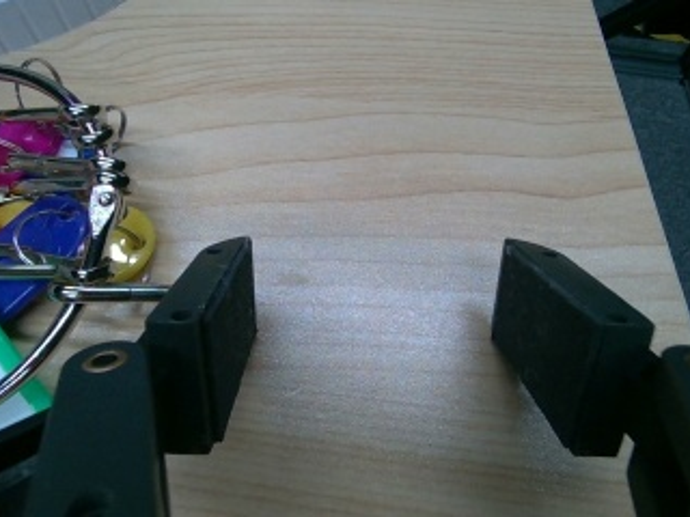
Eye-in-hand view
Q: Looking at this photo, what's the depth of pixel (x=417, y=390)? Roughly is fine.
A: around 4 inches
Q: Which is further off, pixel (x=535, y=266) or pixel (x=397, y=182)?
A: pixel (x=397, y=182)
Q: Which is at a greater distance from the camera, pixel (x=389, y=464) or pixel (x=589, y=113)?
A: pixel (x=589, y=113)
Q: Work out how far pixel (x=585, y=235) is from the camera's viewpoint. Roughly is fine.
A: around 5 inches
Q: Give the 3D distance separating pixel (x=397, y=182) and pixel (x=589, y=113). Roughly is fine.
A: around 3 inches
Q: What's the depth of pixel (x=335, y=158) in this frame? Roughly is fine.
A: around 5 inches
